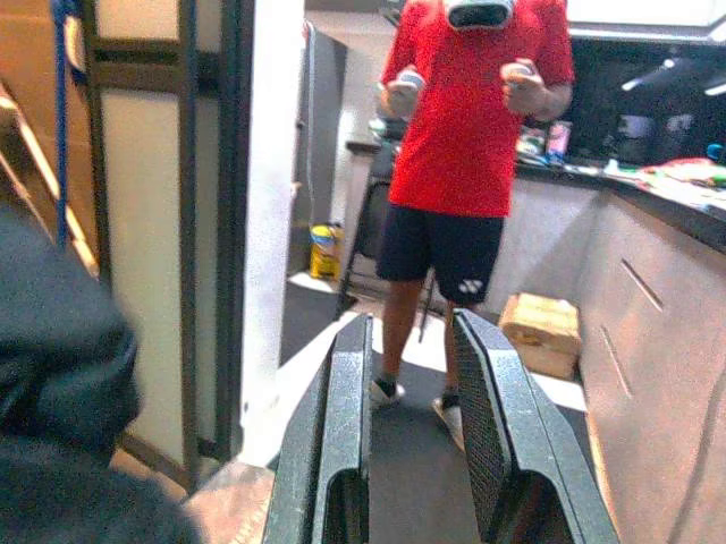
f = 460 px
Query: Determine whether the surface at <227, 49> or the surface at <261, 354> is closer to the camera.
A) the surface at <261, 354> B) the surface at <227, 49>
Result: B
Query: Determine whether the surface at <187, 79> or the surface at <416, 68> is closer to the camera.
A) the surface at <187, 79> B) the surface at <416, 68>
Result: A
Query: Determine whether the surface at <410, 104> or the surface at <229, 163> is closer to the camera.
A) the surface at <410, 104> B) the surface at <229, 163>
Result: B
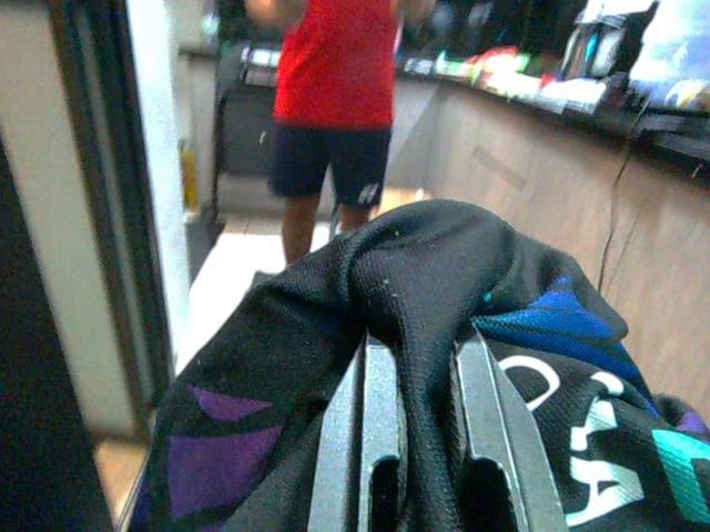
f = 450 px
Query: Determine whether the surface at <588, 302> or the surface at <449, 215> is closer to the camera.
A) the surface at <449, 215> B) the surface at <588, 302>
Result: A
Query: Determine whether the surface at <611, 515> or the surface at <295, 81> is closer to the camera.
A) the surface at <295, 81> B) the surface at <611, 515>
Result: B
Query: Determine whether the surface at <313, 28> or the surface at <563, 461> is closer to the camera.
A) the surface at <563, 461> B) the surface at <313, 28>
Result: A
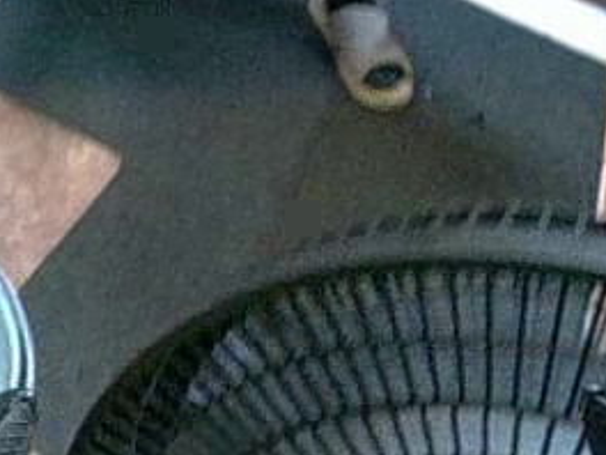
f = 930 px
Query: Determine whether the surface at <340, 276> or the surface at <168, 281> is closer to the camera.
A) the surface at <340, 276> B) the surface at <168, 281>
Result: A
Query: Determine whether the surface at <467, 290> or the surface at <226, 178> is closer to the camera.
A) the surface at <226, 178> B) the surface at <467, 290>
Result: B
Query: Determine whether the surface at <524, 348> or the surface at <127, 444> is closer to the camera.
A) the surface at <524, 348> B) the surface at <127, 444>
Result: A
